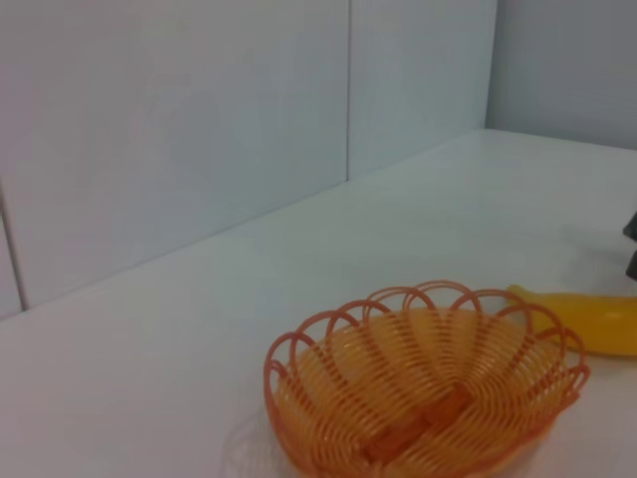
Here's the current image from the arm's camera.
The spot at (100, 294) is less than 68 centimeters from camera, true? Return a boolean.
Answer:
true
The spot at (613, 37) is less than 200 centimeters from camera, true? Return a boolean.
Answer:
true
The spot at (570, 74) is less than 40 centimeters from camera, true? Return a boolean.
Answer:
false
The spot at (146, 254) is less than 80 centimeters from camera, true? Return a boolean.
Answer:
true
The spot at (494, 147) is less than 200 centimeters from camera, true? Return a boolean.
Answer:
true
The spot at (321, 305) is less than 20 centimeters from camera, true? Return a boolean.
Answer:
false
The spot at (315, 445): less than 20 centimeters from camera? Return a boolean.
Answer:
false
